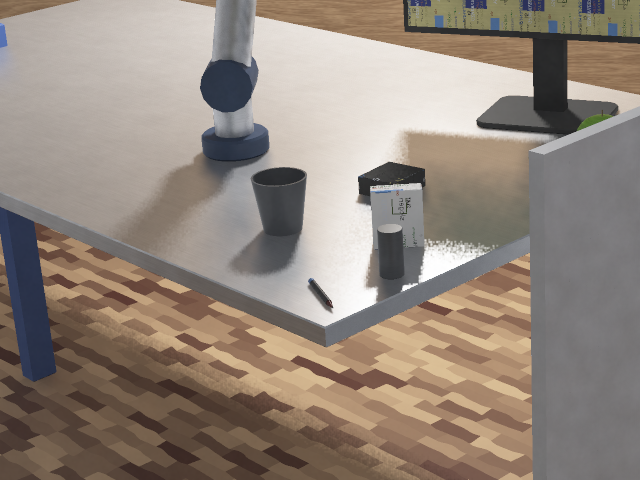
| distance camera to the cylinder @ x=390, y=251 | 196 cm |
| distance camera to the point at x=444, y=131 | 255 cm |
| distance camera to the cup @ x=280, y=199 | 211 cm |
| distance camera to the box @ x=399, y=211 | 205 cm |
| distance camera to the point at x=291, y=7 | 475 cm |
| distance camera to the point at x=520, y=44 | 464 cm |
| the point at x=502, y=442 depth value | 319 cm |
